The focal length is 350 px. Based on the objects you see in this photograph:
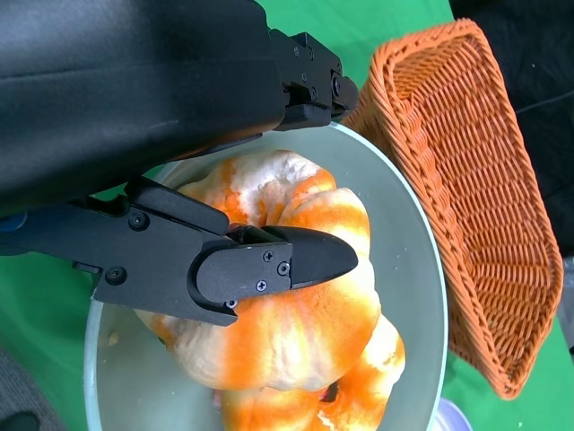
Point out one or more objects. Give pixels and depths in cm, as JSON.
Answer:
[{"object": "wicker basket", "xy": [484, 180], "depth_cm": 37.0}]

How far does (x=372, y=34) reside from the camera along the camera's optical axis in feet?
1.171

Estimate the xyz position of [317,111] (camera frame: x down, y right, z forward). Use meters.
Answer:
(-0.041, 0.009, 0.138)

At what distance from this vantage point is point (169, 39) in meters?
0.070

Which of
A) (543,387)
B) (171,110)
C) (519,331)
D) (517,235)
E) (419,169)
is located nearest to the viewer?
(171,110)

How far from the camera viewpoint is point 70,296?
0.187 metres

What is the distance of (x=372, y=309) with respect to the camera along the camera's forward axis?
5.86 inches

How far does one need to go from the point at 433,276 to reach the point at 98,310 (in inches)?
8.13

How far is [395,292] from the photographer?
257 mm

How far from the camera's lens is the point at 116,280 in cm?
9.1

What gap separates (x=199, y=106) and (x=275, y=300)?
3.28 inches

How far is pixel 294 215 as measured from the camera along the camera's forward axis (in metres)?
0.153

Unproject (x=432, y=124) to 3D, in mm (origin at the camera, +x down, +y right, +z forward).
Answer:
(-98, 149, 372)

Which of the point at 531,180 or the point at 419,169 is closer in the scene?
the point at 419,169

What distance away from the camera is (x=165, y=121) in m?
0.070

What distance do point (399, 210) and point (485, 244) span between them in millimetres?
211

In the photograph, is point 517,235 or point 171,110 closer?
point 171,110
